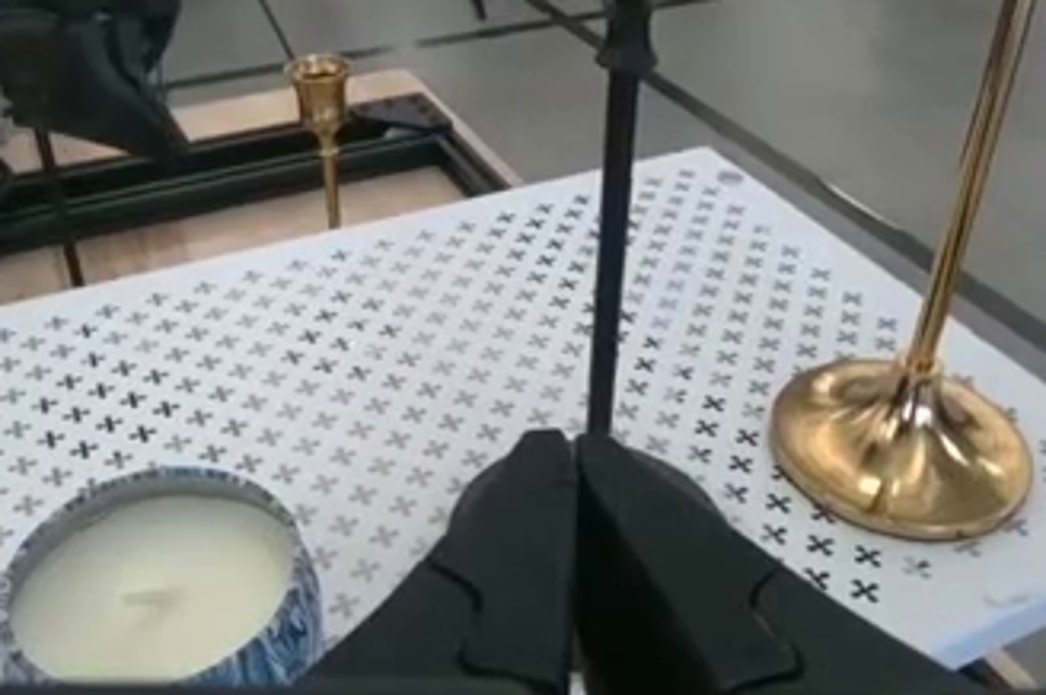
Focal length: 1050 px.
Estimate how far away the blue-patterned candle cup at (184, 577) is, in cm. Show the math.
Actual size ≈ 6.0 cm
Edge pixels: (4, 577), (314, 577)
Size in the image = 314 - 4 = 310 px
Distance = focal length × actual size / size in the image = 1050 × 6.0 / 310 = 20.3 cm
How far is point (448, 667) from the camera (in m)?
0.061
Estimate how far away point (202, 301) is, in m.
0.341
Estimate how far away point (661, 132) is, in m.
2.589
